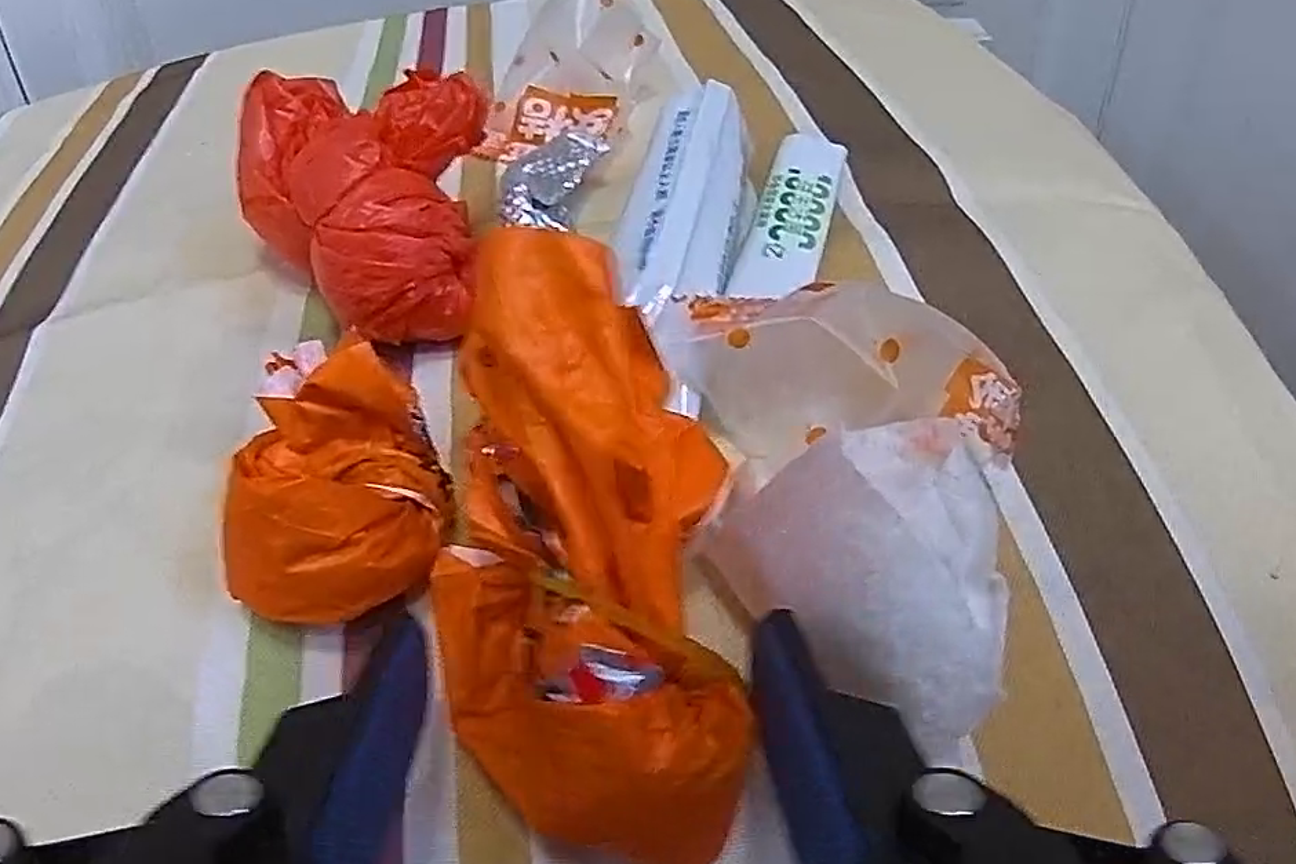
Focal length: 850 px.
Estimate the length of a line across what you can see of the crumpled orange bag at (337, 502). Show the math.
Real size ≈ 5.0 cm
Opposite edges: (337, 345), (337, 624)
Size in the image = 624 - 345 = 279 px
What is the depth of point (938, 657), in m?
0.11
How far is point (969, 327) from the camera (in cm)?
20.1
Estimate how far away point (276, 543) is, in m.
0.14
